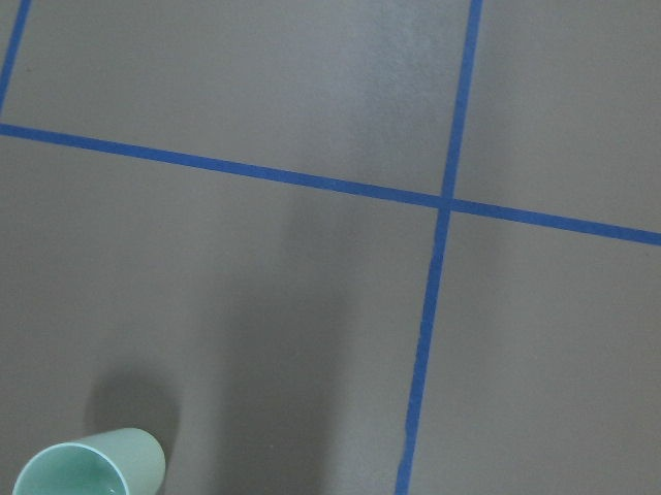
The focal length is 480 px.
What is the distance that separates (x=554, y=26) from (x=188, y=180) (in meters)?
0.34

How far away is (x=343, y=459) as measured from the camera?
369 millimetres

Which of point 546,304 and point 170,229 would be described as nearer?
point 546,304

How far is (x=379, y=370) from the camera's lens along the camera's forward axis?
1.231 ft

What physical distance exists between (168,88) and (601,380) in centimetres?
42.7

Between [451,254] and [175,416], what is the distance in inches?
10.09

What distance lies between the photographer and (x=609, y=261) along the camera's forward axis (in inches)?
14.79

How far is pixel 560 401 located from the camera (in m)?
0.36

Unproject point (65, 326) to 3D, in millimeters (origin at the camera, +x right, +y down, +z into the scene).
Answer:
(-219, 67, 393)

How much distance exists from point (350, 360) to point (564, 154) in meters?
0.24

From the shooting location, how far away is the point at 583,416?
36.3 cm

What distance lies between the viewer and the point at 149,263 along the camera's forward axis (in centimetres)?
39.6

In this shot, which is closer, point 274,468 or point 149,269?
point 274,468

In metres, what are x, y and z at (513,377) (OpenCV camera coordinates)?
(0.142, 0.103, 0.369)

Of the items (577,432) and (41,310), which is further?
(41,310)

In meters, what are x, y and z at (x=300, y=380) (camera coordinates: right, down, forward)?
(-0.024, 0.107, 0.378)

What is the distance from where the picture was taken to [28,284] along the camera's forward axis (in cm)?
40.0

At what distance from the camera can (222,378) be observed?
0.38 m

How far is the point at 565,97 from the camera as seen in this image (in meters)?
0.39

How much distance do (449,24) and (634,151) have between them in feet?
0.61

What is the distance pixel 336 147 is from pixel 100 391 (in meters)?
0.28
